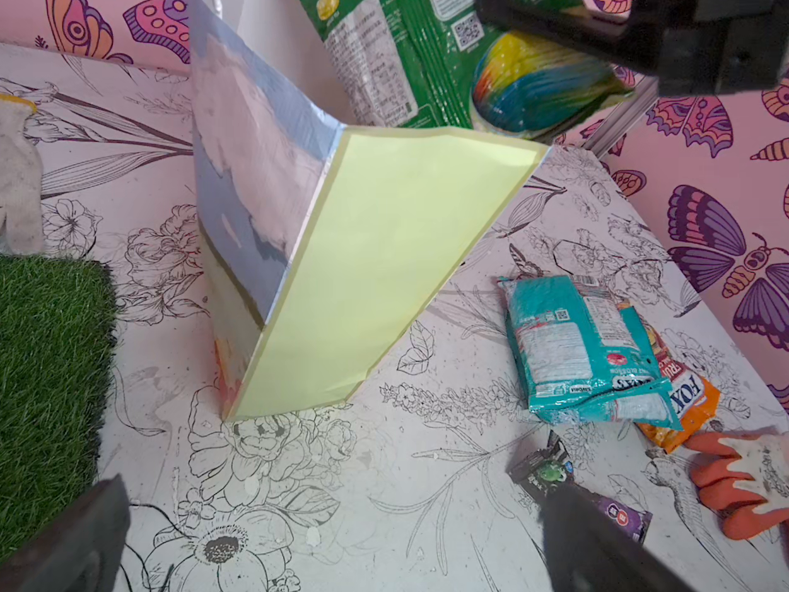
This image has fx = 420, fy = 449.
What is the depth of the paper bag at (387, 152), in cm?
20.1
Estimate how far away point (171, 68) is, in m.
0.596
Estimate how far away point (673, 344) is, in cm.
59.8
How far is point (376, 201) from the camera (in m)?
0.196
